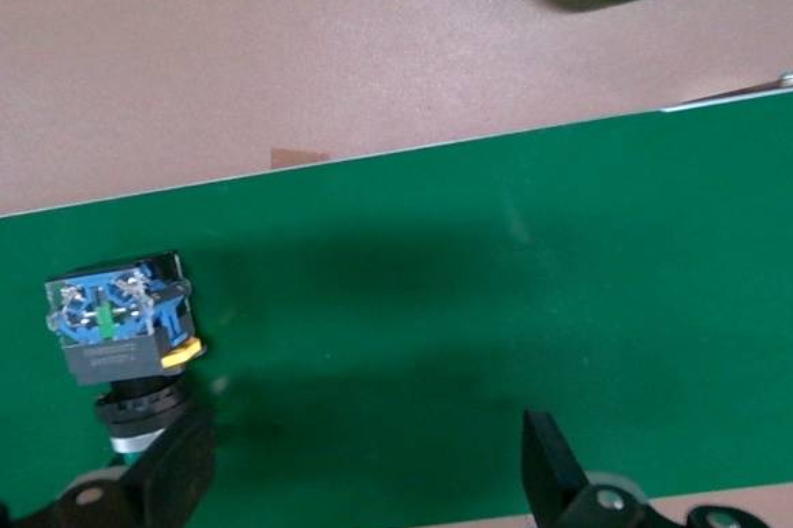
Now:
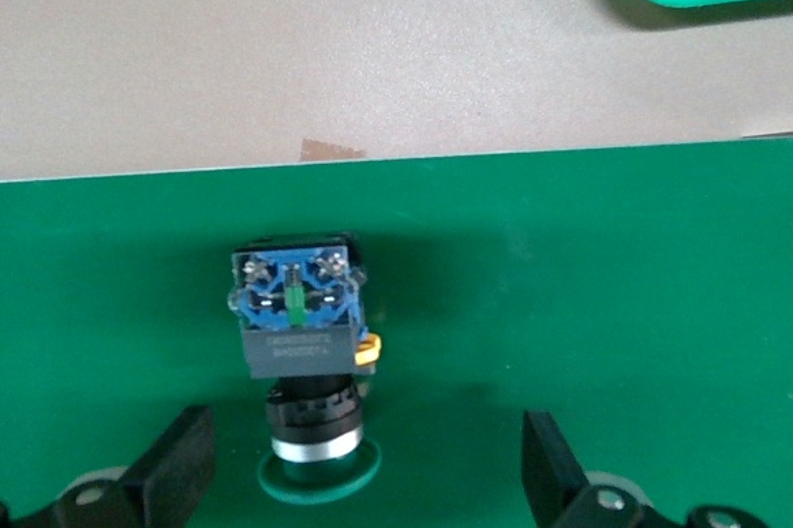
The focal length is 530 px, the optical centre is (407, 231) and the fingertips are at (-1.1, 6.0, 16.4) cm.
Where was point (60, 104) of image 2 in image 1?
[54, 140]
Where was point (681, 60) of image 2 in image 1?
[615, 37]
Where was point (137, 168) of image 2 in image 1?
[127, 191]
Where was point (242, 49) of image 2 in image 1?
[207, 73]
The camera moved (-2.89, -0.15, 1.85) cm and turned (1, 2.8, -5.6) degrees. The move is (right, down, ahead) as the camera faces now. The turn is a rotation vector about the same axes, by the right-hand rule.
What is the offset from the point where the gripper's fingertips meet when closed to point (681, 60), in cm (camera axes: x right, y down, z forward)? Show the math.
Same point in image 1: (615, 37)
Lens distortion: small
Corrected for the turn = (615, 37) rotated by (-1, -2.8, 5.6) degrees = (601, 70)
Disparity in x = 601 - 681 = -80 px
Pixels from centre = 601 - 407 = 194 px
Depth = (focal length × move right - pixels from centre × move ahead) / disparity = (530 × (-2.89) - 194 × 1.85) / (-80) = (-1531.7 - 358.9) / (-80) = -1890.6 / (-80) = 23.6 cm
Right of the camera = (x - centre x) × depth / focal length = (681 - 407) × 23.6 / 530 = 12.2 cm
Down from the camera = (y - centre y) × depth / focal length = (60 - 231) × 23.6 / 530 = -7.6 cm
Offset = (right, down, depth) - fingertips = (12.2, -7.6, 23.6) - (-1.1, 6.0, 16.4) = (13.3, -13.6, 7.2) cm
Would closing now pinch that exact spot? no
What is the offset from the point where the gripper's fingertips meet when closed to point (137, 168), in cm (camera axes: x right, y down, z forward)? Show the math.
Same point in image 1: (127, 191)
Lens distortion: small
Corrected for the turn = (127, 191) rotated by (-1, -2.8, 5.6) degrees = (98, 170)
Disparity in x = 98 - 137 = -39 px
Pixels from centre = 98 - 407 = -309 px
Depth = (focal length × move right - pixels from centre × move ahead) / disparity = (530 × (-2.89) - (-309) × 1.85) / (-39) = (-1531.7 - (-571.65)) / (-39) = -960.05 / (-39) = 24.6 cm
Right of the camera ≈ -12.7 cm
Down from the camera ≈ -3.0 cm
Offset = (right, down, depth) - fingertips = (-12.7, -3.0, 24.6) - (-1.1, 6.0, 16.4) = (-11.6, -9.0, 8.2) cm
Would closing now pinch that exact spot? no
